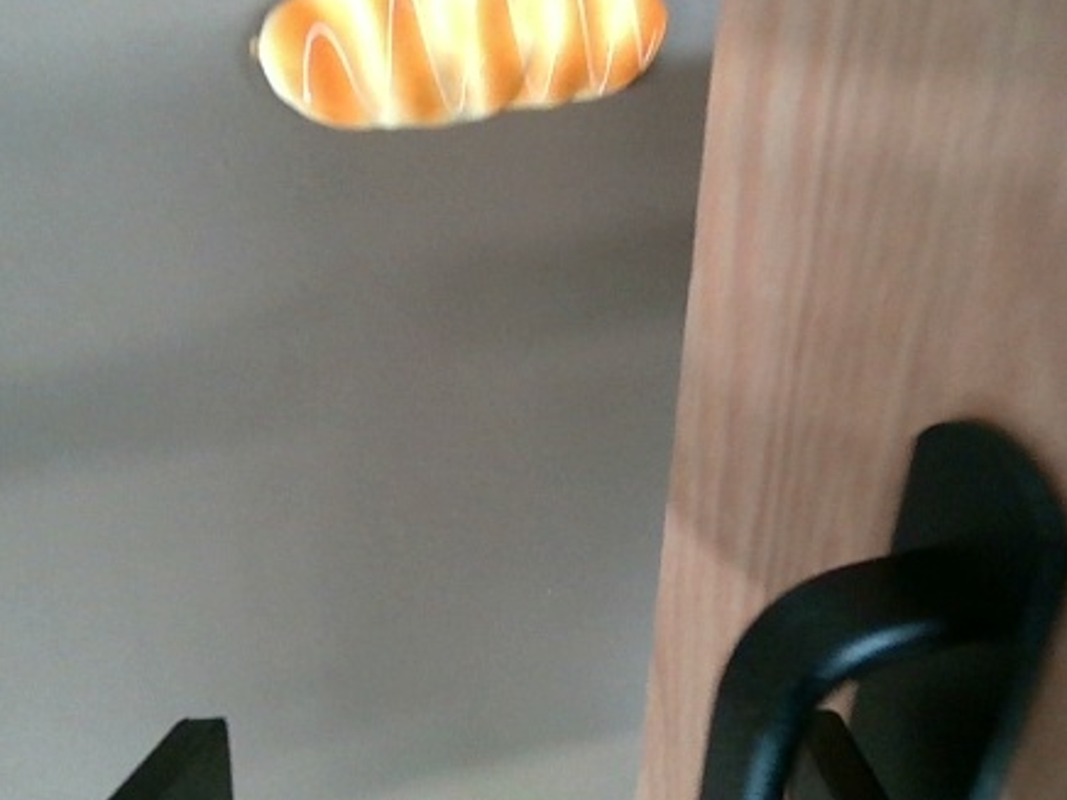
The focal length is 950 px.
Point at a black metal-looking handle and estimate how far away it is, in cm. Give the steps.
Pixel: (972, 576)
Edges: (734, 656), (1010, 748)
Span in pixels = sqrt((1010 - 734)^2 + (748 - 656)^2) = 291 px
Physical span ≈ 4.3 cm
Depth = focal length * physical span / span in pixels = 950 * 4.3 / 291 = 14.0 cm
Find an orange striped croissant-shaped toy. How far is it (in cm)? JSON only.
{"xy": [466, 18], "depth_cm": 29.2}
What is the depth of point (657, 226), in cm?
38.4
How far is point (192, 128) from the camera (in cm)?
31.5
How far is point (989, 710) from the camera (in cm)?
13.7
